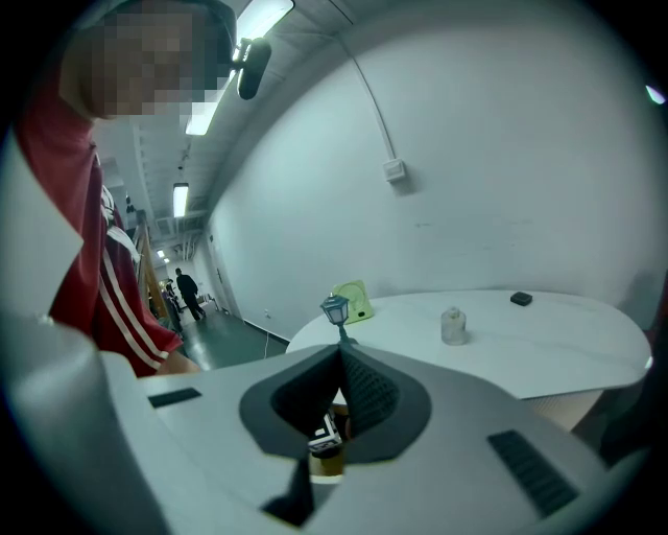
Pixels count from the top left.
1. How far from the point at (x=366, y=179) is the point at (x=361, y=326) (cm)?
70.5
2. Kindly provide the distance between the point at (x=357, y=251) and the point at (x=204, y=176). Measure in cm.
283.9
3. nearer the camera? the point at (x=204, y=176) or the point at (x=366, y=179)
point at (x=366, y=179)
